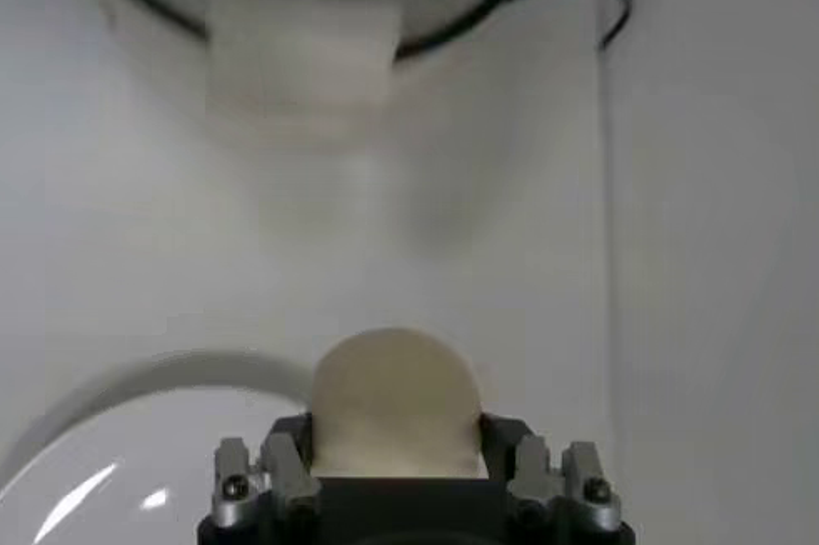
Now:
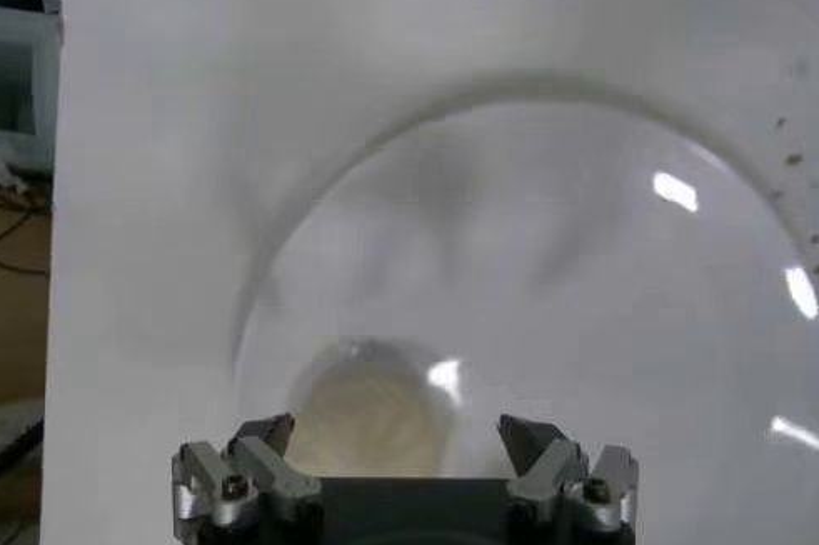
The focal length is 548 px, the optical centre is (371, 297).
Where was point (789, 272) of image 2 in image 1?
hidden
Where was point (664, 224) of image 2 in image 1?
hidden
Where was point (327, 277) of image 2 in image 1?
[21, 539]
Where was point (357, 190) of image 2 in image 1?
[43, 469]
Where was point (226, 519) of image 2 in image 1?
on the gripper
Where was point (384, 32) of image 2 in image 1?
[74, 340]
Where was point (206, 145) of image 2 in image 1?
out of view
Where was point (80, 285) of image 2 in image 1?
out of view
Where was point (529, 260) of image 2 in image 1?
[194, 502]
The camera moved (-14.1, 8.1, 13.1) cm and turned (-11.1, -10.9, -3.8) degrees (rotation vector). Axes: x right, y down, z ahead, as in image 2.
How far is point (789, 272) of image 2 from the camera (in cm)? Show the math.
Match in image 1: hidden, so can't triangulate
Estimated depth ≈ 29.3 cm
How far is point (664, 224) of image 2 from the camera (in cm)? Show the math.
Match in image 1: hidden, so can't triangulate
Estimated depth ≈ 29.1 cm
